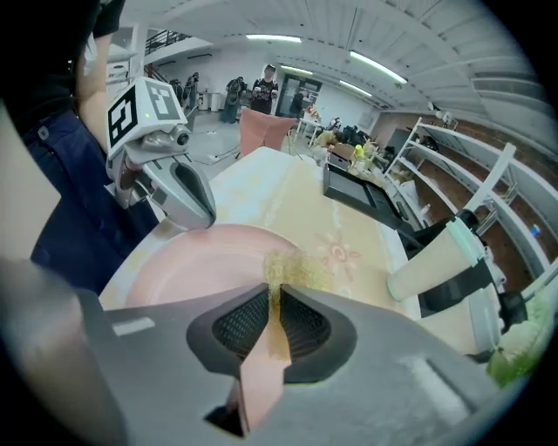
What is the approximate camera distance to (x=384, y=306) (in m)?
0.184

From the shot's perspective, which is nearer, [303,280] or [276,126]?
[303,280]

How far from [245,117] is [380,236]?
1692 mm

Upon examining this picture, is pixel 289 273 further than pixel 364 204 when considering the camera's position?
No

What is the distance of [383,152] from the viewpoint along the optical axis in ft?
9.851

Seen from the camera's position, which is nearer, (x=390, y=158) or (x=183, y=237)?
(x=183, y=237)

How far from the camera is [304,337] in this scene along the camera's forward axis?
7.1 cm

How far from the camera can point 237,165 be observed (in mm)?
378

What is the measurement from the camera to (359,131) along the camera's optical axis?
11.301 ft

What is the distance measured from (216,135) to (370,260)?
140.82 inches

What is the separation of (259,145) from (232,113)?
3.307 meters

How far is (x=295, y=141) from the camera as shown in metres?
3.333

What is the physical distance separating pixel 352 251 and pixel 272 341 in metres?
0.231

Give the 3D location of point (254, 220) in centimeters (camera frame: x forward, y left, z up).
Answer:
(25.0, 4.2, -0.3)

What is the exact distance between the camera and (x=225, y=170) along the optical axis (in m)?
0.347

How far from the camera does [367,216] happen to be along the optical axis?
0.375 meters

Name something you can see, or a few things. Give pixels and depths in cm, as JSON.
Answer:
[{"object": "plate", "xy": [197, 266], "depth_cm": 16.0}, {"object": "sponge", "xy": [295, 269], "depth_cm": 11.3}]

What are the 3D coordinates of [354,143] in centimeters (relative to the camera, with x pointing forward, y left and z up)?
(348.7, -250.0, 241.7)
